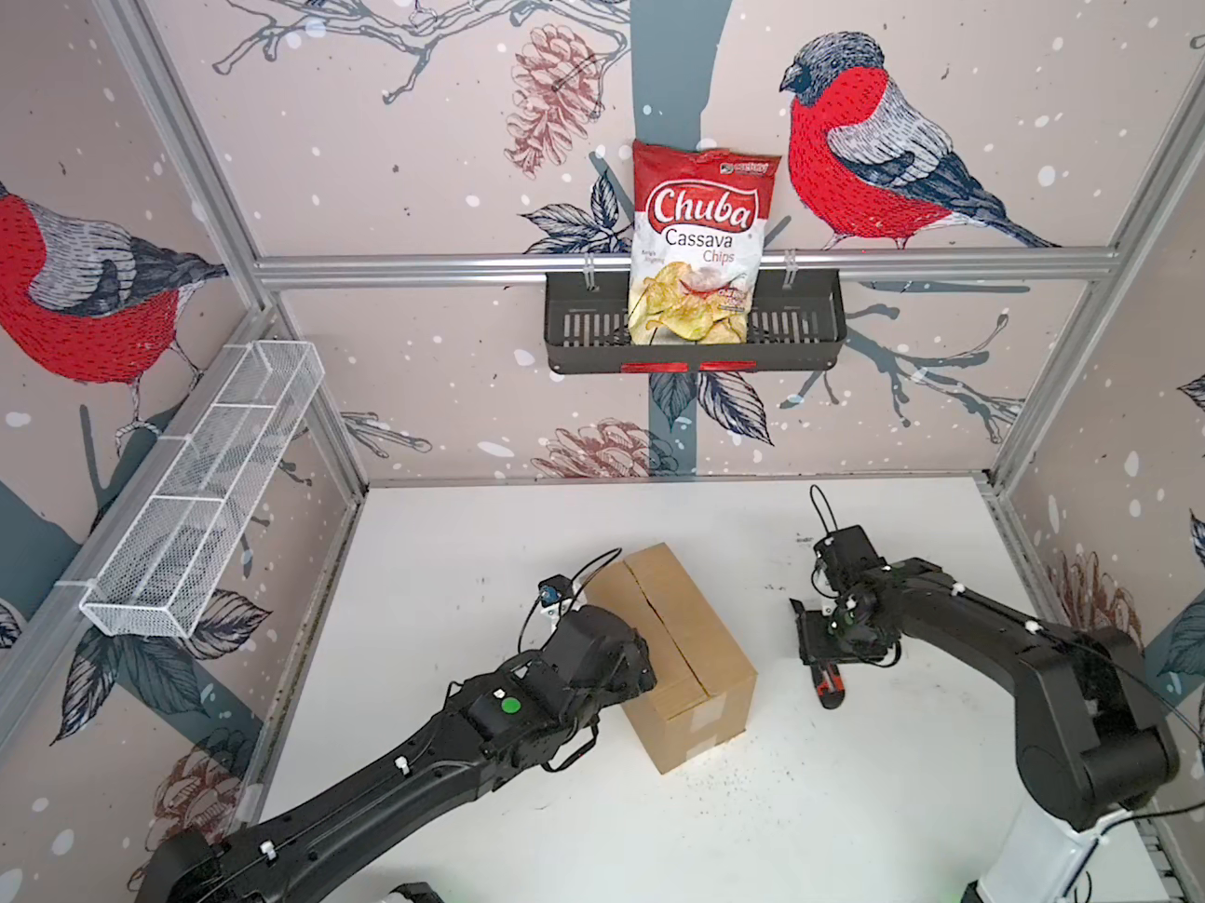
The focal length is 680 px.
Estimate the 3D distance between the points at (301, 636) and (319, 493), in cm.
25.2
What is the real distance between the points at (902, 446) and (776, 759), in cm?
64.2
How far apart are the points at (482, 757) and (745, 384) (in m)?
0.818
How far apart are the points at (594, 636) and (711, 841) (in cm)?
41.6
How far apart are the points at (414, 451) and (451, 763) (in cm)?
84.4
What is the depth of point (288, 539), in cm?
118.3
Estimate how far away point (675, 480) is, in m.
1.282
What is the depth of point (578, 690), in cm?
59.9
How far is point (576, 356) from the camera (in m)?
0.938
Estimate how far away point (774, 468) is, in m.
1.260
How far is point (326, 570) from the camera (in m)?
1.182
